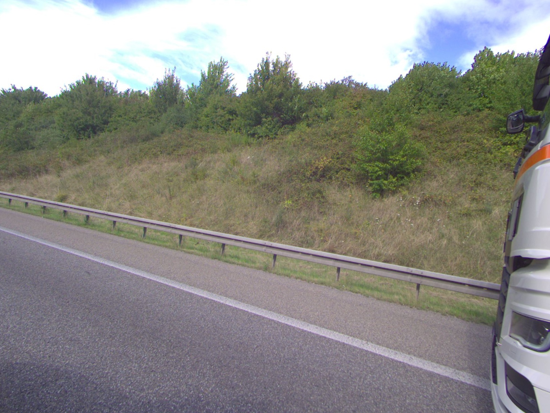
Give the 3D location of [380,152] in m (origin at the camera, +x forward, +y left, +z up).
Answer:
(15.44, -4.84, 2.38)

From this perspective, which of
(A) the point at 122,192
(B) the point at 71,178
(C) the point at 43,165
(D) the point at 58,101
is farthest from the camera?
(D) the point at 58,101

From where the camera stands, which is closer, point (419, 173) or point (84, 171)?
point (419, 173)

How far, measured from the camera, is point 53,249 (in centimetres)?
827

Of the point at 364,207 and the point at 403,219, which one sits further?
the point at 364,207

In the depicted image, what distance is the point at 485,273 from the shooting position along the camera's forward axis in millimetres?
9967

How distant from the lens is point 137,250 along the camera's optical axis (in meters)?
9.76

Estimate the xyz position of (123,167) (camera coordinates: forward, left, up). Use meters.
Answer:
(27.15, 11.82, 2.90)

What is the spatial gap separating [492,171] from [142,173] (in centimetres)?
2169

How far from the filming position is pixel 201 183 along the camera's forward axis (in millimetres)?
21014

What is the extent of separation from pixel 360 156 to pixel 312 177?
10.2ft

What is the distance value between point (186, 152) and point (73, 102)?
87.3 feet

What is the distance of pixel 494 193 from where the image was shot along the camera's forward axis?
1365 cm

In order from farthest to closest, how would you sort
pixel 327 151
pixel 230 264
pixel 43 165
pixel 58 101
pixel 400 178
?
pixel 58 101, pixel 43 165, pixel 327 151, pixel 400 178, pixel 230 264

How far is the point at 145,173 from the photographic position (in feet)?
81.2

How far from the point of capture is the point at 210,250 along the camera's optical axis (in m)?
12.3

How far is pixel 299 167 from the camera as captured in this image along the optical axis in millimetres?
18572

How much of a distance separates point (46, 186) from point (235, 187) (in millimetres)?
16216

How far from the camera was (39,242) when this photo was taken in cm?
908

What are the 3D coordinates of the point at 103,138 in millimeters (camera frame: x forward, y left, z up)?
(34534, 16962, 6410)

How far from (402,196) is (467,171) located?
11.0ft

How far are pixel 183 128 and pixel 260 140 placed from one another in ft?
35.6

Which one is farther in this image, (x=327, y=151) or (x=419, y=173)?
(x=327, y=151)
